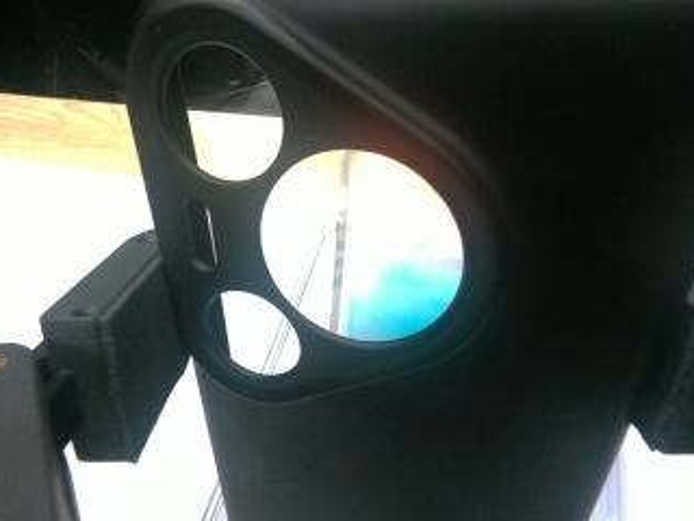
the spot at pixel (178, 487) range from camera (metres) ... 0.20
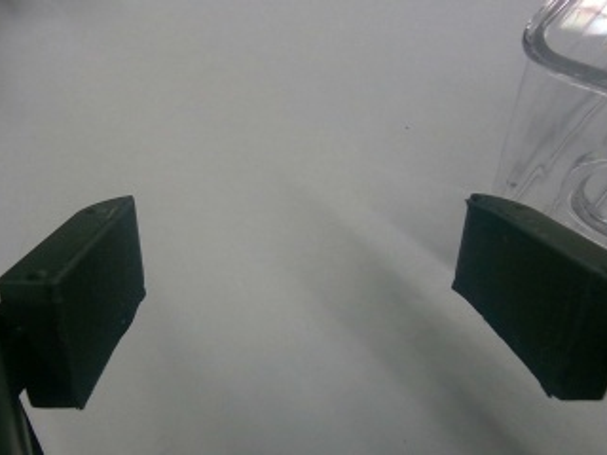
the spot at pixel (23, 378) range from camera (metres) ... 0.07
